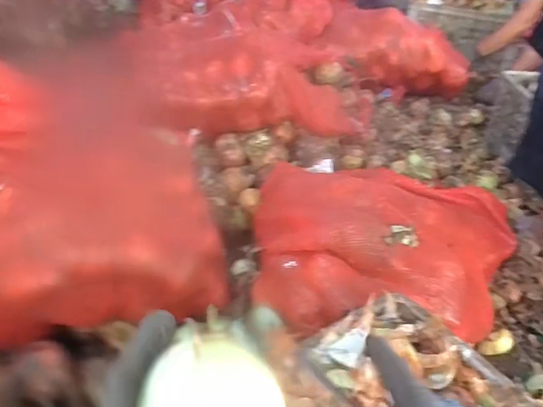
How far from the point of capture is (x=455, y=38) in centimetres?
213.9

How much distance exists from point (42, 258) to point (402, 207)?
0.62 meters

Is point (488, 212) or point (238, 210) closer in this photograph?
point (488, 212)

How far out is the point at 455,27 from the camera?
2.11m

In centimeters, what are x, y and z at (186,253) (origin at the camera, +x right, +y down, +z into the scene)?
(-14.3, 8.5, 83.6)

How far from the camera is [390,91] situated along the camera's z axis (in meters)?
1.83

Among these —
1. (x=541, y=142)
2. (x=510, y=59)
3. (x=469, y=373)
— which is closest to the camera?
(x=469, y=373)

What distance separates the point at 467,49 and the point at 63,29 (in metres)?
1.79

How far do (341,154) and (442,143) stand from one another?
32.7 cm

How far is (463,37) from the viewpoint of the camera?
2137mm

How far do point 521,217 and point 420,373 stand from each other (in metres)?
0.83

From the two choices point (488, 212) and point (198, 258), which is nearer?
point (198, 258)

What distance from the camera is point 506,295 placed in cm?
106.1

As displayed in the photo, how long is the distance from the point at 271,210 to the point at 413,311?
0.37 metres

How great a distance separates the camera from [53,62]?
89.55 inches

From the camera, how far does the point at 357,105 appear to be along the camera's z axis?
61.42 inches

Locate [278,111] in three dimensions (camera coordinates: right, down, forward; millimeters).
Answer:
(19, -262, 1404)

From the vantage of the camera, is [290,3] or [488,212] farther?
[290,3]

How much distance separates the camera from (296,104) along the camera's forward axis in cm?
140.0

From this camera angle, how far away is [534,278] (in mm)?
1094

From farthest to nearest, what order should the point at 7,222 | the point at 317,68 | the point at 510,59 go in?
the point at 510,59 → the point at 317,68 → the point at 7,222

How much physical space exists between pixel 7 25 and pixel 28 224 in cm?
175.3

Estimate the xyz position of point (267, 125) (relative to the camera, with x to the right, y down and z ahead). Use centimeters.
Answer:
(-1.3, -22.3, 141.6)
